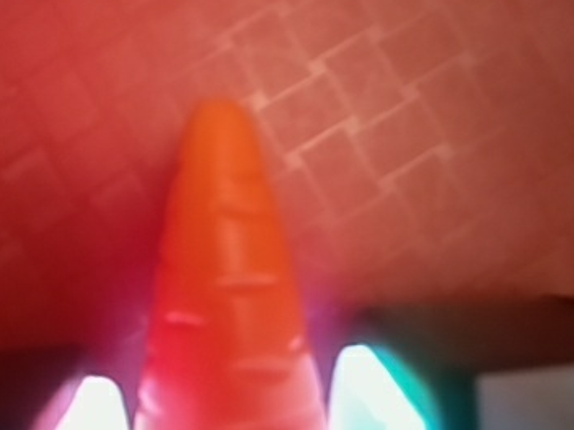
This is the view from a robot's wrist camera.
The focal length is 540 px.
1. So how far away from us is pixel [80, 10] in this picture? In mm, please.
Roughly 62 millimetres from the viewpoint.
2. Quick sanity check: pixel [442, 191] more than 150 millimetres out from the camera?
No
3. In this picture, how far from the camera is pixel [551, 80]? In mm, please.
It's about 70 millimetres away.
